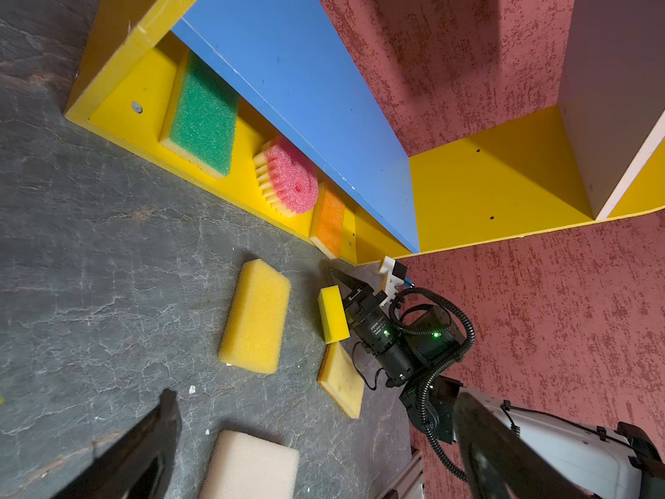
Q1. Suppose you tipped the photo onto its side so its top edge faced right. Which of the green sponge at <199, 129> or the golden rectangular foam sponge at <333, 315> would sit nearer the right edge? Answer in JSON.
A1. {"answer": "the green sponge"}

Q2. If the camera were level and pointing due south, would the green sponge at <199, 129> be toward the east or west? Answer in JSON.
A2. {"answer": "east"}

Q3. If some code reports x(the golden rectangular foam sponge at <333, 315>) < x(the green sponge at <199, 129>) for this photo, which way across the image, left or right, does its x-axis run? Answer in JSON.
A3. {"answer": "left"}

Q4. Which of the golden rectangular foam sponge at <333, 315> or the cream rectangular foam sponge at <251, 471> could a straight wire from the camera reach using the shorter length? Answer in JSON.
A4. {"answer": "the cream rectangular foam sponge"}

